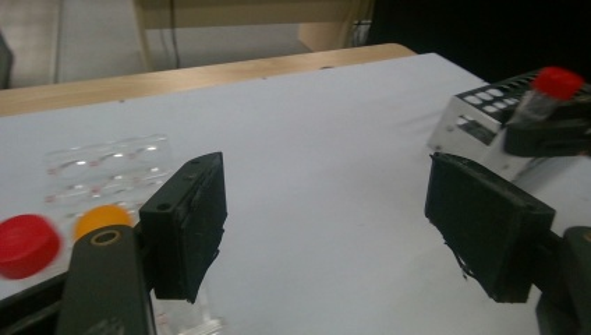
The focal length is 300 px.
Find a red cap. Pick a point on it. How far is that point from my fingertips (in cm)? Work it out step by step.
Where the fingertips would meet: at (322, 173), depth ≈ 11.2 cm
Red cap: at (29, 239), depth ≈ 10.6 cm
Forward = object depth - fingertip depth = 10.6 - 11.2 = -0.6 cm
Right of the fingertips ≈ -10.4 cm
Down from the fingertips ≈ 2.3 cm
Straight-line distance = sqrt(forward^2 + right^2 + down^2) = sqrt((-0.6)^2 + (-10.4)^2 + 2.3^2) = 10.7 cm
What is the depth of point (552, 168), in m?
0.396
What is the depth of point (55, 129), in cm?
32.8
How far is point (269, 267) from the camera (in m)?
0.246
